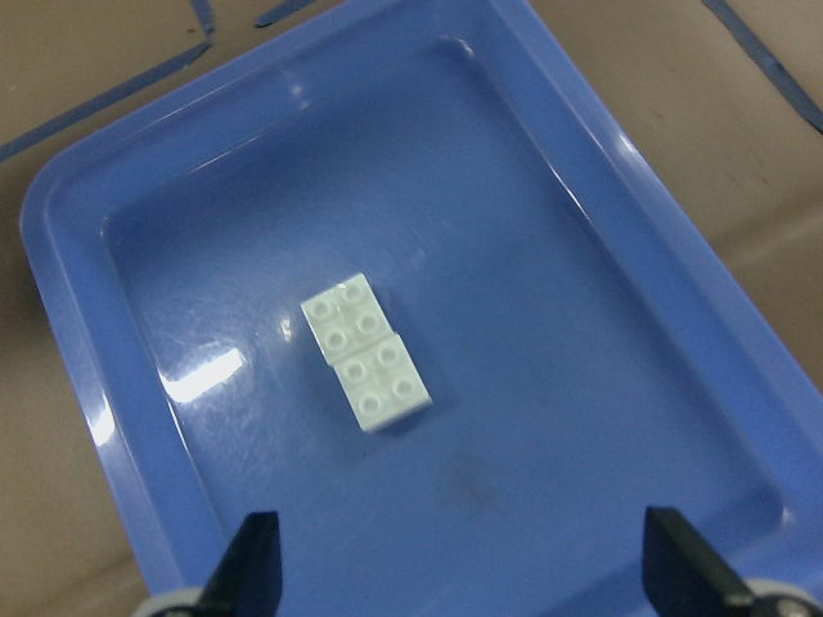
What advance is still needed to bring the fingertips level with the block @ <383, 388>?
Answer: 0.098 m
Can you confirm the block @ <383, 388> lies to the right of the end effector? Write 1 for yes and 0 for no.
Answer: 0
